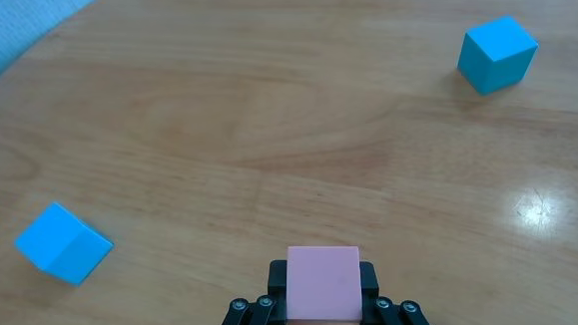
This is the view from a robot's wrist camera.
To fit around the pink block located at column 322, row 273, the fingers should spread 1 inch.
